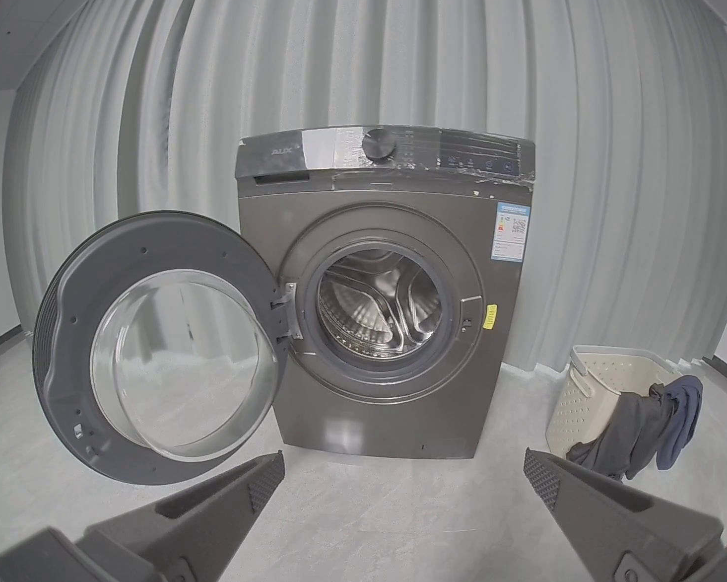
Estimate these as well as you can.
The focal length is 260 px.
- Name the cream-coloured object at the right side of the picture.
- A laundry basket
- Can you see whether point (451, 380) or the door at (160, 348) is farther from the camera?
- the door at (160, 348)
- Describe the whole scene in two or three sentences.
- A dark grey front-loading washing machine stands on a pale floor in front of light, pleated curtains, with its round door swung open to the left. To its right is a cream laundry basket with dark clothes hanging over the side. Two dark gripper jaws reach in from the bottom of the picture.
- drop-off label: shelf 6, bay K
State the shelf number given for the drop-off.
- Shelf 6
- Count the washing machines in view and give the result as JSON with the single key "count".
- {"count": 1}
